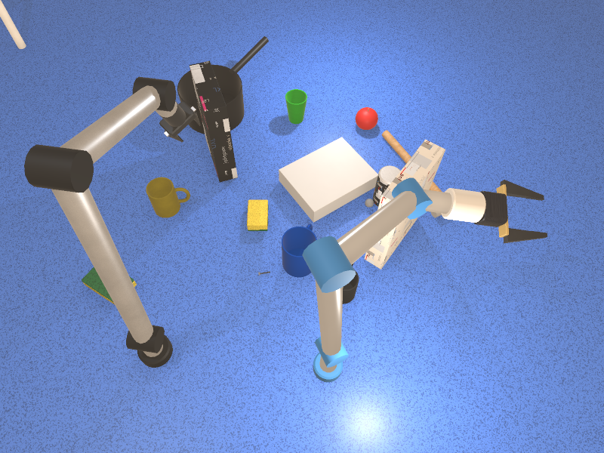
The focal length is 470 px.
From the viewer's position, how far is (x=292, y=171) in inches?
54.14

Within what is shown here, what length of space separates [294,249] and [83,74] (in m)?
1.022

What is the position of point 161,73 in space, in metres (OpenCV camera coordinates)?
(-0.493, -0.538, 1.668)

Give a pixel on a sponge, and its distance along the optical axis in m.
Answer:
(257, 215), 1.318 m

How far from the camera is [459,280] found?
1257mm

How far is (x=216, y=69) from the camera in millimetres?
1537

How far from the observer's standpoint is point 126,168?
1439 millimetres

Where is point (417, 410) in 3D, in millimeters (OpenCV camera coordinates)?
(264, 420, 1081)

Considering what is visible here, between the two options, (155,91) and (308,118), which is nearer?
(155,91)

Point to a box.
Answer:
[328, 178]

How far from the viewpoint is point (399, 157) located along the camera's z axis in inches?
58.30

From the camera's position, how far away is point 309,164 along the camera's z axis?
1.390 metres

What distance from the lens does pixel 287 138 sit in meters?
1.515

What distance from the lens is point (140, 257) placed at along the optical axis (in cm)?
127.8

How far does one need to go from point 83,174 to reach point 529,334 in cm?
107.3

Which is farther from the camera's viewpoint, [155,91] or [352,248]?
[155,91]

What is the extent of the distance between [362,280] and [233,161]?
0.498m

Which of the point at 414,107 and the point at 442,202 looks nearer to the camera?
the point at 442,202

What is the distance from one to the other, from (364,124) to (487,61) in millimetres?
604

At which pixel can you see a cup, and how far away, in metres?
(296, 109), 1.486 metres
